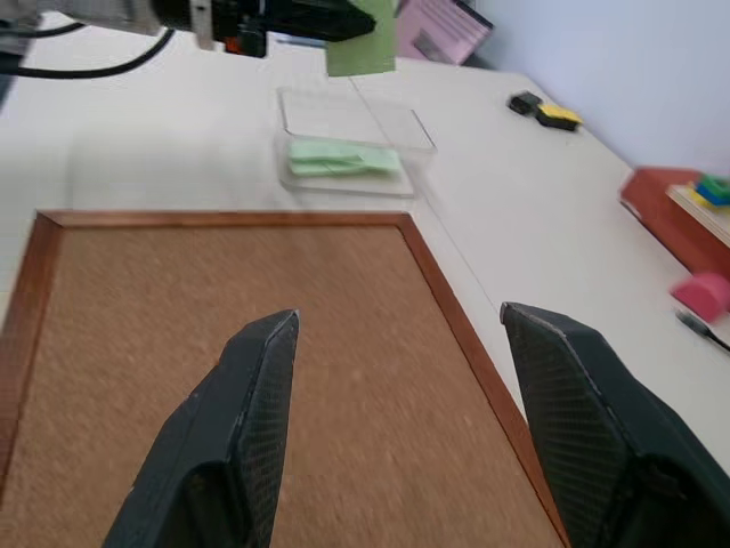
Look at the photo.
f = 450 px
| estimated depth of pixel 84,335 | 0.256 m |
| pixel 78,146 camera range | 0.394 m |
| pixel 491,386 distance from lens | 0.295 m |
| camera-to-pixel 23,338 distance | 0.247 m |
